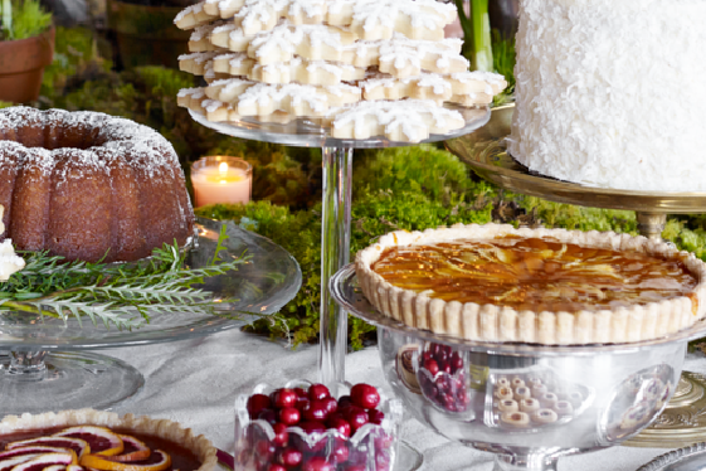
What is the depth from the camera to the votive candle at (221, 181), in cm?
300.9
